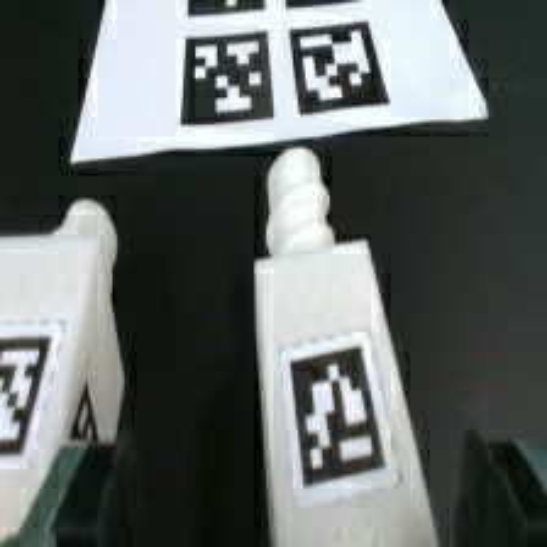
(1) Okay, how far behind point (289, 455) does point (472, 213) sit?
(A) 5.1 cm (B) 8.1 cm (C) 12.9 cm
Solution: (B) 8.1 cm
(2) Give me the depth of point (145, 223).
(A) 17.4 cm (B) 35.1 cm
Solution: (A) 17.4 cm
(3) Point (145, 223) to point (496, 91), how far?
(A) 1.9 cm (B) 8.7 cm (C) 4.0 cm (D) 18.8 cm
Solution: (D) 18.8 cm
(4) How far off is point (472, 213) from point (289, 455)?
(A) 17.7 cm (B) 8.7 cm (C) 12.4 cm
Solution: (C) 12.4 cm
